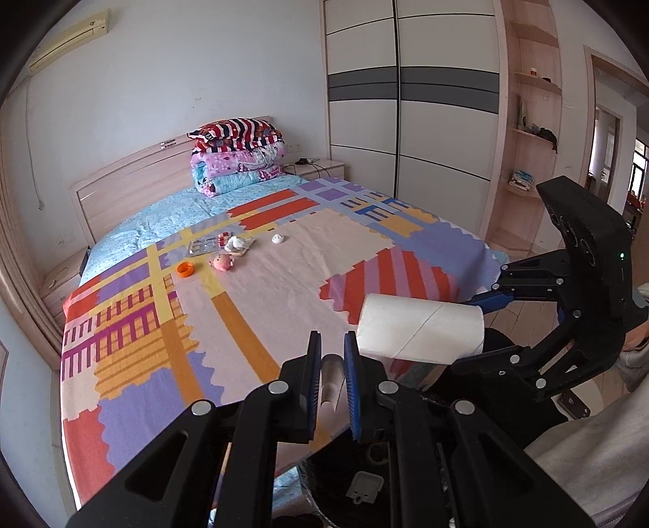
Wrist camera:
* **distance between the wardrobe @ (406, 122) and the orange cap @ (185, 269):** 77 in
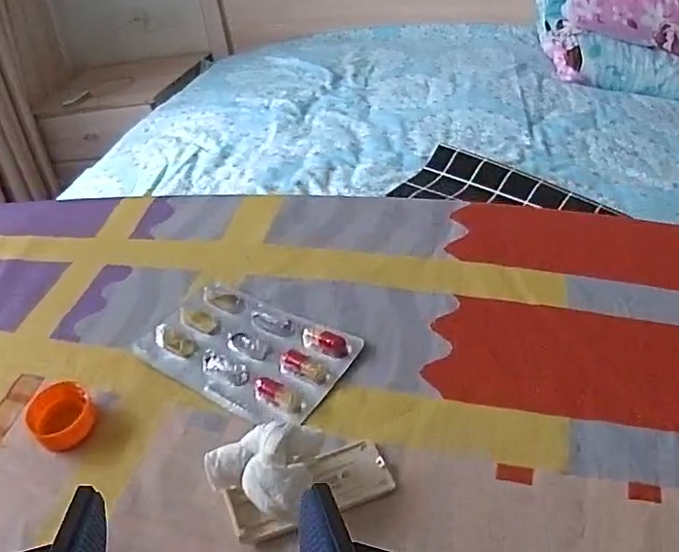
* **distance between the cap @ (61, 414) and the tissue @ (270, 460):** 4 in
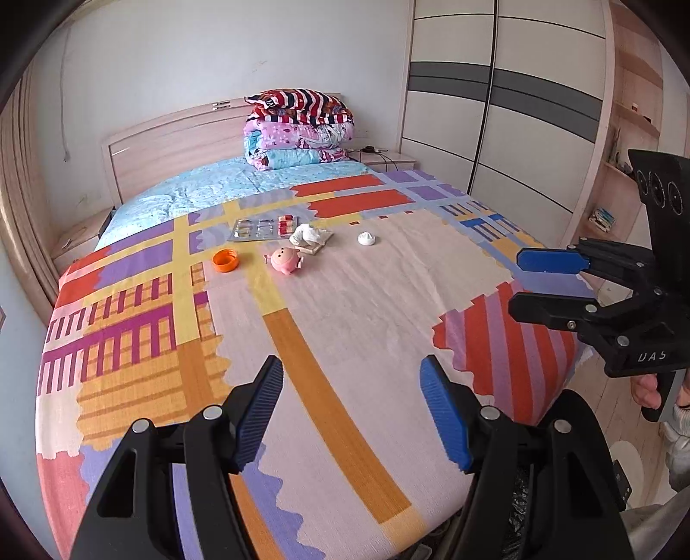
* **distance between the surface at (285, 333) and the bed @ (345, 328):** 2 in
